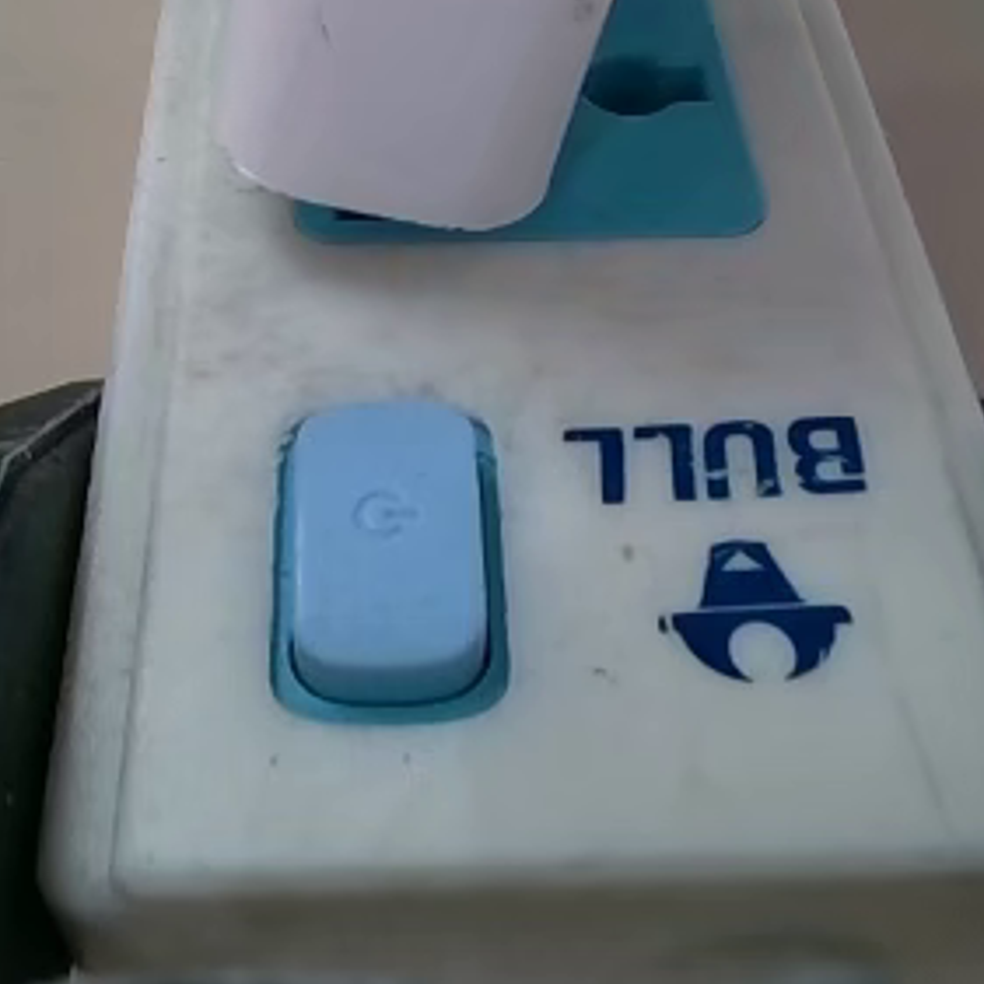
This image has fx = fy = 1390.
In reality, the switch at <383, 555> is 1.2 centimetres wide.
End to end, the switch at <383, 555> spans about 1.8 centimetres.
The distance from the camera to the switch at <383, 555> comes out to 7.7 centimetres.
